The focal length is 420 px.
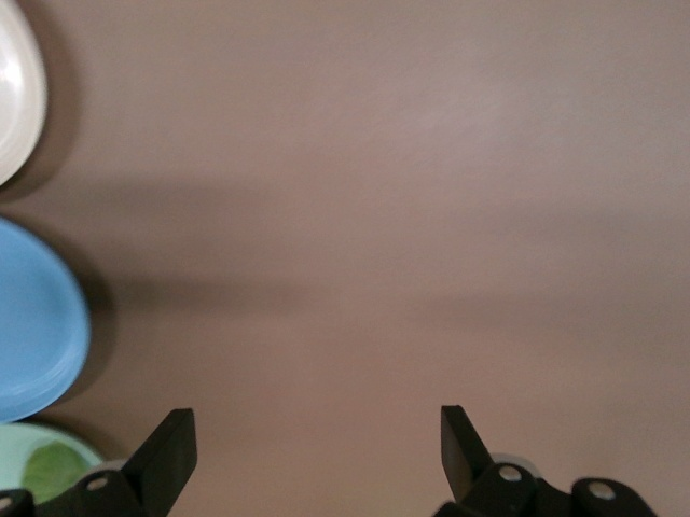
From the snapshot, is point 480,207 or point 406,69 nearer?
point 406,69

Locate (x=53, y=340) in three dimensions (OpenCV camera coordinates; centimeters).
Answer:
(-27.3, 7.5, 38.3)

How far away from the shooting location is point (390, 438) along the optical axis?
1.507 feet

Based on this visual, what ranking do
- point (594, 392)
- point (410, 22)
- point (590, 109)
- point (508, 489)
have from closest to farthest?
point (508, 489)
point (410, 22)
point (590, 109)
point (594, 392)

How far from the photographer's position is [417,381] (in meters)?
0.45

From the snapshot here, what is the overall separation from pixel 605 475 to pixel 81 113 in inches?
26.84

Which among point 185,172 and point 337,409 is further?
point 337,409

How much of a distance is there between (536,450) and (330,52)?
0.48 meters

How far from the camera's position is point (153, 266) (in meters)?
0.38

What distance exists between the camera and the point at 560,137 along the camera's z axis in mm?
394

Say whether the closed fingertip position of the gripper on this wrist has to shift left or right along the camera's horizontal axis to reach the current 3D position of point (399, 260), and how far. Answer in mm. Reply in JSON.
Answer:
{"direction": "right", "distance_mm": 61}

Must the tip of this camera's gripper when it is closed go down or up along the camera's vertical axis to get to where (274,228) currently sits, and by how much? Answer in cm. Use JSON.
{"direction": "up", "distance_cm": 8.9}

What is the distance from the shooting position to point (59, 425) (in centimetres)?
41.1

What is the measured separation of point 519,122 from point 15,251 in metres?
0.46

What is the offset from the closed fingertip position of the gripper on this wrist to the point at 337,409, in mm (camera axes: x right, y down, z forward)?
(1, 99, 277)

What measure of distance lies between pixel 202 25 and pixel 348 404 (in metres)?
0.38

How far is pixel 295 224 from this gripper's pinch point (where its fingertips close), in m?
0.24

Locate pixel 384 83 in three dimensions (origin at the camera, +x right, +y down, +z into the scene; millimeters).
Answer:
(32, -155, 364)

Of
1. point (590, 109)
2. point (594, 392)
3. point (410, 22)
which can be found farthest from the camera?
point (594, 392)

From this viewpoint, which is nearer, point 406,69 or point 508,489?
point 508,489

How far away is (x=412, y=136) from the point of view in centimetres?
37.8

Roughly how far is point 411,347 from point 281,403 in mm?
146

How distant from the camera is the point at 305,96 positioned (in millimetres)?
360

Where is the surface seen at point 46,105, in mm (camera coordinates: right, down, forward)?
(-245, -127, 337)

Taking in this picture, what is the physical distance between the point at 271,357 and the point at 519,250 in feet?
0.89

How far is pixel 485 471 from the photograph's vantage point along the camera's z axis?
10.9 cm

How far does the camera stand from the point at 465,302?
42.8 centimetres
